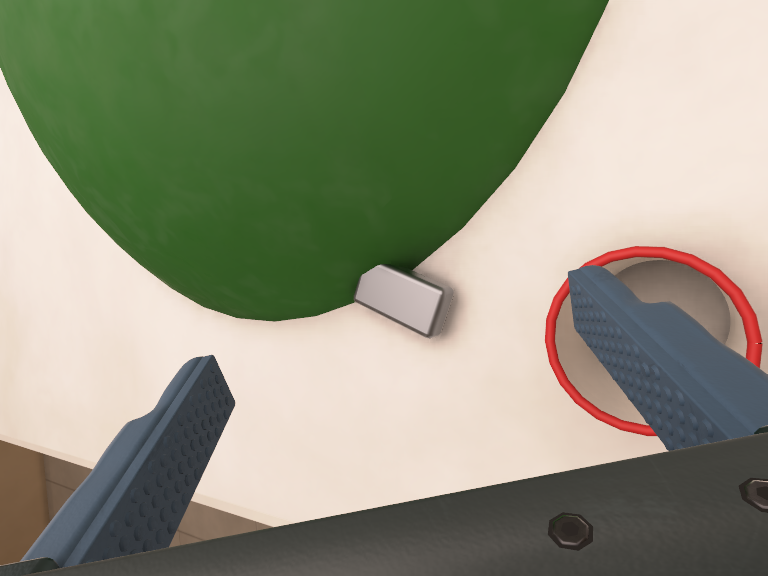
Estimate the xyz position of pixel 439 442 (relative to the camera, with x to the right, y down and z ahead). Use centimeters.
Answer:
(5.3, 14.8, 46.3)

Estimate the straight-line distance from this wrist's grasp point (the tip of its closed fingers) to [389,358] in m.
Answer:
0.342

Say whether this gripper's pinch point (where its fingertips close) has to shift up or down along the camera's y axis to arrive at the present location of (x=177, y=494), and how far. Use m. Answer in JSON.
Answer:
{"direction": "down", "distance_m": 0.034}

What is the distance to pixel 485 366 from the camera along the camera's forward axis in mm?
432

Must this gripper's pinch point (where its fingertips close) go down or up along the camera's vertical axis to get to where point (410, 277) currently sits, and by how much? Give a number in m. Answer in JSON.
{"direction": "up", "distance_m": 0.026}

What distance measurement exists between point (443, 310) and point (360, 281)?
0.090 m

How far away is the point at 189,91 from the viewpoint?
37.1cm

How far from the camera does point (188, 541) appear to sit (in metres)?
2.035

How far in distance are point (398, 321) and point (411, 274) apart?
0.150ft

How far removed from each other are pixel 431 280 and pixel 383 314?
0.058 meters

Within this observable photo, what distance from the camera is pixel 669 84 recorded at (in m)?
0.341

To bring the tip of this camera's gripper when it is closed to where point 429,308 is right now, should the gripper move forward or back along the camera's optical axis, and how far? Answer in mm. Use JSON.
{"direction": "forward", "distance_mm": 281}

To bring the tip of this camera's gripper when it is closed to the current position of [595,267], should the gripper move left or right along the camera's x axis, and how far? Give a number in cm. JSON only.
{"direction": "right", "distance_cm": 5.8}

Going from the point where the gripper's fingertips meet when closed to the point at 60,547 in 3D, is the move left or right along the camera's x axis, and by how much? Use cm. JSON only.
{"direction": "left", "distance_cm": 6.2}

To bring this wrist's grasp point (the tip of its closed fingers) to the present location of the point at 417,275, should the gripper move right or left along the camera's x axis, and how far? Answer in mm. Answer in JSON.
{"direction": "right", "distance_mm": 29}

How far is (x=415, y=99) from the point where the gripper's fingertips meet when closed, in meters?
0.261

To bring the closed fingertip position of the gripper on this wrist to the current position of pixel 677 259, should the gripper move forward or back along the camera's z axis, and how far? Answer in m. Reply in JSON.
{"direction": "forward", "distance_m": 0.098}

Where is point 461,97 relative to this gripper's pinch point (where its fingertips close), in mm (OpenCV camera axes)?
(56, -159, 211)

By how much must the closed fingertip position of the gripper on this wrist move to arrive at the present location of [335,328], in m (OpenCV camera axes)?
(-0.055, 0.027, 0.374)

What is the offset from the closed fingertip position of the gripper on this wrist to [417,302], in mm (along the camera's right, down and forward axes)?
(28, -3, 287)
